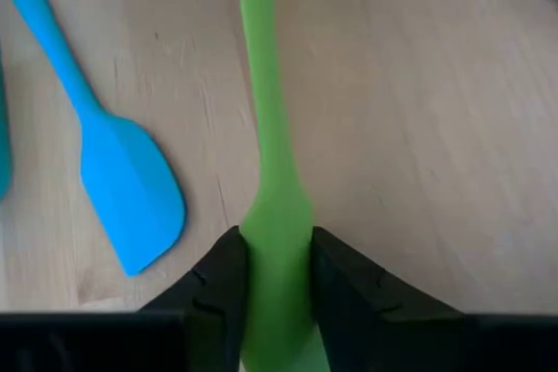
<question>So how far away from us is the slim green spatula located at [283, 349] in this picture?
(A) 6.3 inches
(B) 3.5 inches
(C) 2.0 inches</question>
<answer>B</answer>
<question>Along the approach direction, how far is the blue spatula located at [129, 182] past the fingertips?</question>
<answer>0.6 inches</answer>
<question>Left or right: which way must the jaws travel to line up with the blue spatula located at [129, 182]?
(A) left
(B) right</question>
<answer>A</answer>
